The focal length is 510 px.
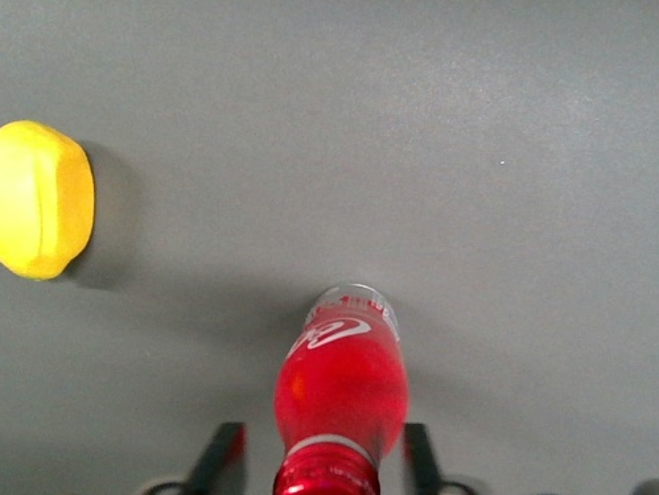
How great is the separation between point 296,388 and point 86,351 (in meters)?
0.20

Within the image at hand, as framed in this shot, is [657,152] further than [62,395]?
No

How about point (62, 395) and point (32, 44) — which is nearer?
point (32, 44)

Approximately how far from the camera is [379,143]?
0.925ft

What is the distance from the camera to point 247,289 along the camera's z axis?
29.5cm

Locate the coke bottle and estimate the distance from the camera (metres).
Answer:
(341, 420), 0.137 metres

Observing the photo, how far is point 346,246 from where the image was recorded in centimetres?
28.9

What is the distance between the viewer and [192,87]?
0.28m

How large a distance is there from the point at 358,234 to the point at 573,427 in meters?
0.17

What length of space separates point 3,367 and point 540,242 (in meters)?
0.33

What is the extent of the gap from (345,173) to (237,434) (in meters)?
0.17

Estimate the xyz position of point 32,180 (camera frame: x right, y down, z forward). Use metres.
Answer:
(-0.144, -0.032, 0.252)

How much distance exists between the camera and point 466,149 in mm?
279

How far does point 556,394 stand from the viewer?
291 mm

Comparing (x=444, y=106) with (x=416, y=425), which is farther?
(x=444, y=106)

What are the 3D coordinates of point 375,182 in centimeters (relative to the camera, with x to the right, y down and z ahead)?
(2.6, -3.6, 28.4)

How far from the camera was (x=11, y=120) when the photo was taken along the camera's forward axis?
29.2 centimetres

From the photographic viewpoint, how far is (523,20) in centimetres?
27.1
